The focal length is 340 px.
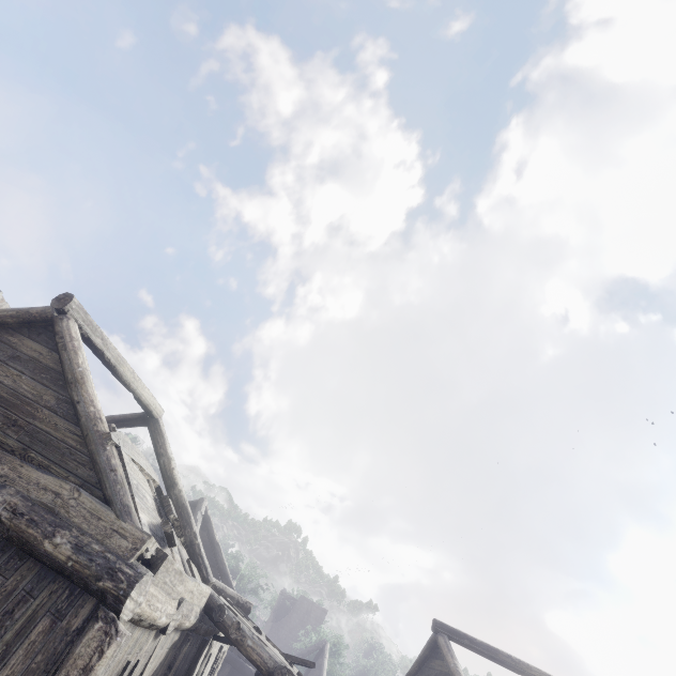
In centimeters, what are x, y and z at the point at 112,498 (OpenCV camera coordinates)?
(-344, 246, 520)

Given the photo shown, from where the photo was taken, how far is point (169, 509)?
691 cm

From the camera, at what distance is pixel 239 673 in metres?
23.1

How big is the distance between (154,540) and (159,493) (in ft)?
9.08

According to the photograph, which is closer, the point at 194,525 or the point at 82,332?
the point at 82,332

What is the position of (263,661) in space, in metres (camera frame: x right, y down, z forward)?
(-1.71, 7.40, 7.78)

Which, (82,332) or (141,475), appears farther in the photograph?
(82,332)

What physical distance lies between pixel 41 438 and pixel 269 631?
5056cm

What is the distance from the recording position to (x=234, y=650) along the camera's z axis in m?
22.2

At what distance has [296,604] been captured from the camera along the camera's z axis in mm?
44708

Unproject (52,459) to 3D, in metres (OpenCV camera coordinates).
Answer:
(-4.61, 1.97, 5.51)

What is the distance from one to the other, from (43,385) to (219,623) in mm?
6745

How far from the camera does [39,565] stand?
451 centimetres

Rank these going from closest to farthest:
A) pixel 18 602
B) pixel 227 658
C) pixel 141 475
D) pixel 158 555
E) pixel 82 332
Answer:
1. pixel 18 602
2. pixel 158 555
3. pixel 141 475
4. pixel 82 332
5. pixel 227 658

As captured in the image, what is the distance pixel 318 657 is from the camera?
2862 centimetres

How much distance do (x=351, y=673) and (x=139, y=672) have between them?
61.0 metres

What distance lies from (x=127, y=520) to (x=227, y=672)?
24947 mm

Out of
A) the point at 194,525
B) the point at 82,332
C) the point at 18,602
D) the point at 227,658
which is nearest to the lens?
the point at 18,602

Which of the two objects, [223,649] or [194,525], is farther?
[223,649]

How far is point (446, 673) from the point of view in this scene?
1141 centimetres

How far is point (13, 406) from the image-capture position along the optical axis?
5.96 metres

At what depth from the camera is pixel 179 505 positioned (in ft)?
30.4

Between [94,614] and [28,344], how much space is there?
5.16 meters
